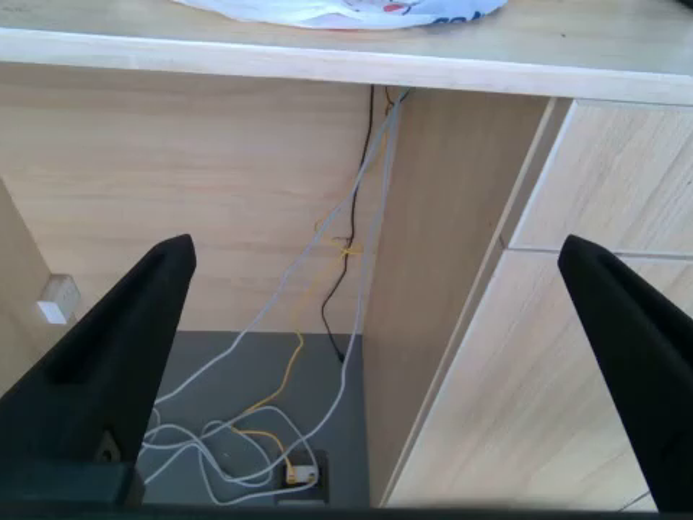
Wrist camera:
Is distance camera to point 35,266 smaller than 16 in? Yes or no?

No

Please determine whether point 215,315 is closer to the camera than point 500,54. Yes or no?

No

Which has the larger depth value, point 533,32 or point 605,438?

Point 605,438

